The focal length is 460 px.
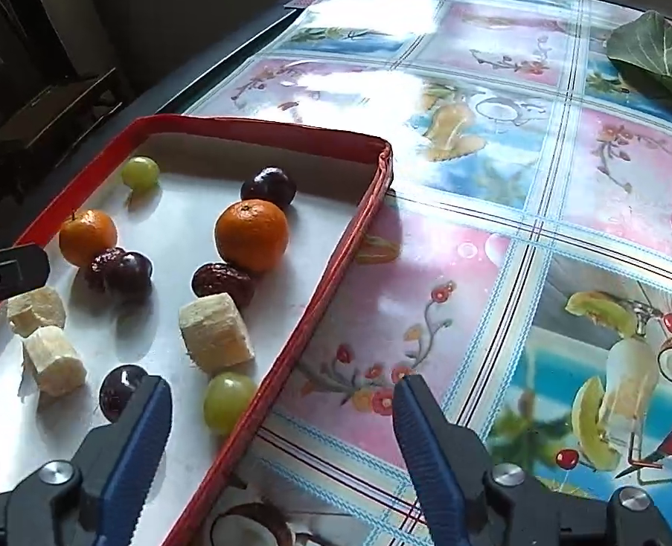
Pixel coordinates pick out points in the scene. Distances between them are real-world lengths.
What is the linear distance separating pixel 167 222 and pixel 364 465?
0.189 metres

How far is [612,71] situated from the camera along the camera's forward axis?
1.040 ft

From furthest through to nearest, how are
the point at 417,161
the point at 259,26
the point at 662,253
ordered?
1. the point at 259,26
2. the point at 417,161
3. the point at 662,253

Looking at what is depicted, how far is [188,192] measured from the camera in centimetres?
28.6

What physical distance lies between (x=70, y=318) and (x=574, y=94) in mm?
384

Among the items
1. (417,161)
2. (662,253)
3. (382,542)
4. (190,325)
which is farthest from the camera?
(417,161)

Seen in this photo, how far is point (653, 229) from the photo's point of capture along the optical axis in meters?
0.211

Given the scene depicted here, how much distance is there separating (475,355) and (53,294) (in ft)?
0.742

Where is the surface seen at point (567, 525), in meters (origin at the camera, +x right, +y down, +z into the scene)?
(0.044, 0.046, 0.068)

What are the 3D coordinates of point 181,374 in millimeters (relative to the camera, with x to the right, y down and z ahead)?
(-71, 48, 201)

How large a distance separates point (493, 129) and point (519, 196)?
6.7 cm

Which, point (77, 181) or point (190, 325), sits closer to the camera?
point (190, 325)

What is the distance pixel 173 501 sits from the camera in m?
0.162

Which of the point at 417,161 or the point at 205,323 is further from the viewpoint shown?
the point at 417,161

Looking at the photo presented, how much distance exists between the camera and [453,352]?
19.2cm

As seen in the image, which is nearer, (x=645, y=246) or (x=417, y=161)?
(x=645, y=246)

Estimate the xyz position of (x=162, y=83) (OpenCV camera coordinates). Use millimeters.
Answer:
(-172, -194, 414)

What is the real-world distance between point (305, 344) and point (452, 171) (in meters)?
0.139

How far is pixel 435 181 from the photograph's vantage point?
10.26 inches

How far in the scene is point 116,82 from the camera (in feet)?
4.197

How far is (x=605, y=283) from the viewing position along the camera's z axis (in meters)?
0.198

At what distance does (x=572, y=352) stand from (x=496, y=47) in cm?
29.8

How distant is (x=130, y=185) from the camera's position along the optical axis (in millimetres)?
293
